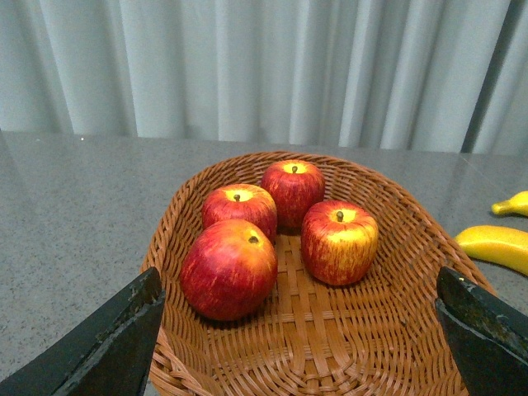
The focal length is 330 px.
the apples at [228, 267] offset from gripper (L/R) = Left by 32 millimeters
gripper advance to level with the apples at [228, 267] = 93 millimeters
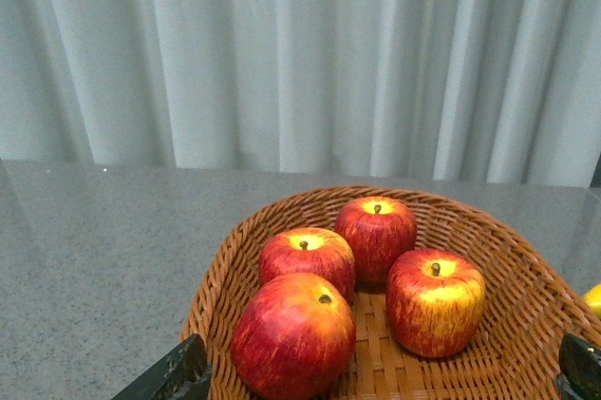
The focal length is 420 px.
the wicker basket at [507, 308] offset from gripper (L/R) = Right by 119 millimeters
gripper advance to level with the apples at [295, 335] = 92 millimeters
